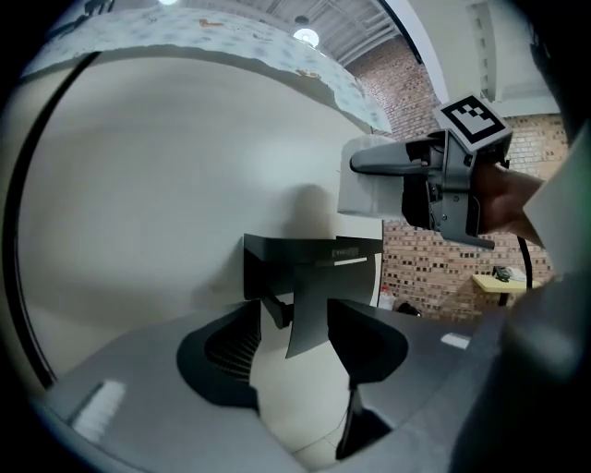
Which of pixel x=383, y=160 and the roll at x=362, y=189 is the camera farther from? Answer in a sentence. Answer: Comparing pixel x=383, y=160 with the roll at x=362, y=189, the object at greater depth is the roll at x=362, y=189.
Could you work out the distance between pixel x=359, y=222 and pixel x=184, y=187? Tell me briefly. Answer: Straight-line distance, pixel x=359, y=222 to pixel x=184, y=187: 35.8 centimeters.
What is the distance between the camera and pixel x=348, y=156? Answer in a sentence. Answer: Pixel x=348, y=156 is at a depth of 16.2 centimeters.
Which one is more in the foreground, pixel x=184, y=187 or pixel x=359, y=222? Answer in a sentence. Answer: From the camera's viewpoint, the closer of pixel x=184, y=187 and pixel x=359, y=222 is pixel x=184, y=187.
